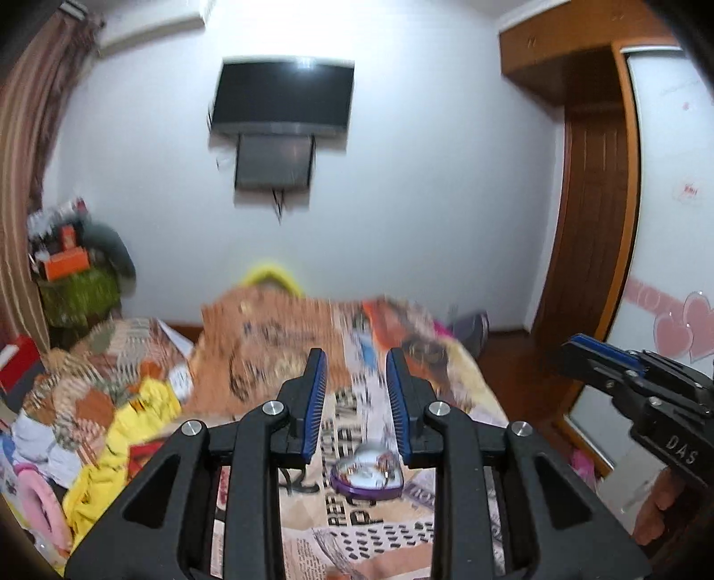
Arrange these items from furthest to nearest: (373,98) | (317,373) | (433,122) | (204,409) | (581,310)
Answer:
(581,310), (433,122), (373,98), (204,409), (317,373)

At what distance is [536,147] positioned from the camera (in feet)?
5.116

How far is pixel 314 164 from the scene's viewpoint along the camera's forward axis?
1337 mm

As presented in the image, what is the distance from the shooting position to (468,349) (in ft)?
5.060

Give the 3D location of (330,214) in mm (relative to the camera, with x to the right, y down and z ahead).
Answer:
(-143, -395, 1448)

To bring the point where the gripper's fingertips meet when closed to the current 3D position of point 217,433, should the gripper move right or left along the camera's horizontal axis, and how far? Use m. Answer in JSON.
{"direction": "left", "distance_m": 0.043}

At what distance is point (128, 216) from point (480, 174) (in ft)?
7.218

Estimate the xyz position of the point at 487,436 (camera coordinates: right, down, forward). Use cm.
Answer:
(3.8, 4.4, 6.5)

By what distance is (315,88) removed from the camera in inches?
44.61

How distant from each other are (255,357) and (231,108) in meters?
1.227

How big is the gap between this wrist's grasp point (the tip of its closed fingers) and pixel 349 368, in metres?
0.526

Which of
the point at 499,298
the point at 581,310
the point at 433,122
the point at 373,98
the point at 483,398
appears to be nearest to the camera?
the point at 483,398

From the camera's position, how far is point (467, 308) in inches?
74.08

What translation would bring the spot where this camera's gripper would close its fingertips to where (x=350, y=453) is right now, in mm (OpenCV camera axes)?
(-11, 227, 244)

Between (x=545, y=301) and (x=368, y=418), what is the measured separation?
2.080 meters

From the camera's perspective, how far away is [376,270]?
1.620m

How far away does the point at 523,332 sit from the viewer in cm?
208.9

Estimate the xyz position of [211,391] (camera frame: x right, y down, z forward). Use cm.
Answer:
(-35.5, 25.5, 56.4)

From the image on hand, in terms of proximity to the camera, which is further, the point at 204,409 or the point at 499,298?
the point at 499,298

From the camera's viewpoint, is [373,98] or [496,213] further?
[496,213]

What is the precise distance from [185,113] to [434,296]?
1.912 m

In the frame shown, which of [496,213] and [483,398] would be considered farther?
[496,213]

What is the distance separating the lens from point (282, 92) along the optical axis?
110.2 cm

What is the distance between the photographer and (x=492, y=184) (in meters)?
1.591

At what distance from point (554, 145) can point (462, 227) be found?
47.62 inches

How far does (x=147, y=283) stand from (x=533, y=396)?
2.506 m

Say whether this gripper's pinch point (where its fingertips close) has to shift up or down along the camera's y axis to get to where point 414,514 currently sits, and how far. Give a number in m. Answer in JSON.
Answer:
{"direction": "down", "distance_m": 0.264}
